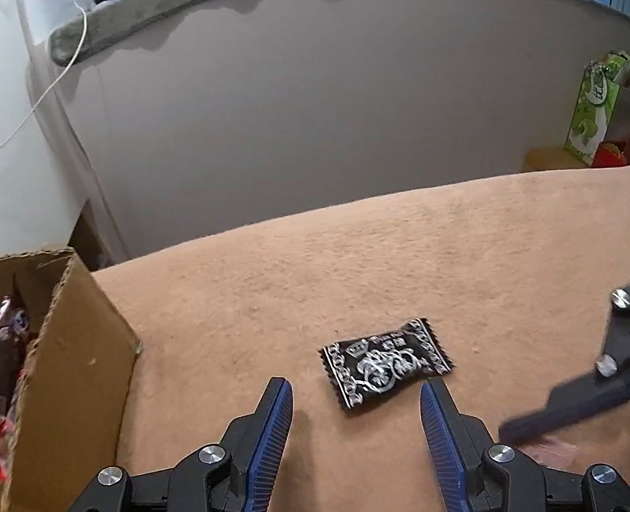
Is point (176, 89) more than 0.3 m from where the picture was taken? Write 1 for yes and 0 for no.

1

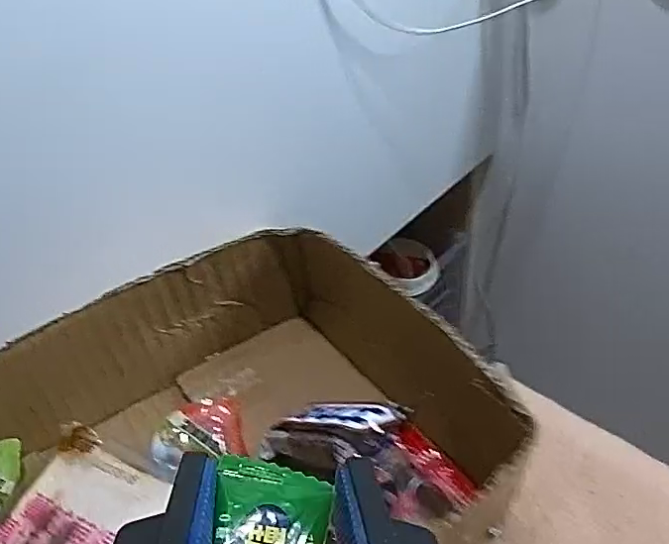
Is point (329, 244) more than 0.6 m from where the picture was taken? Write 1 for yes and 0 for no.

0

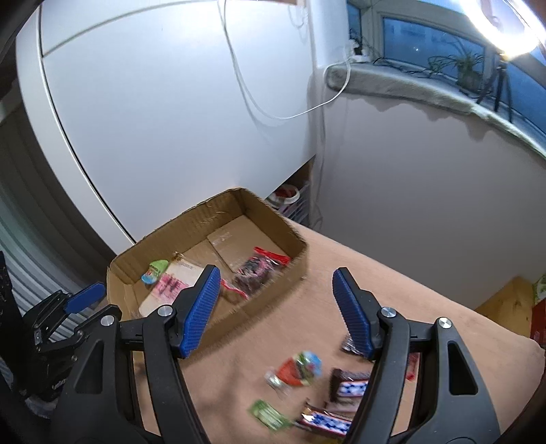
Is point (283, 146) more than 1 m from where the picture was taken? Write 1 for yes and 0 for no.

0

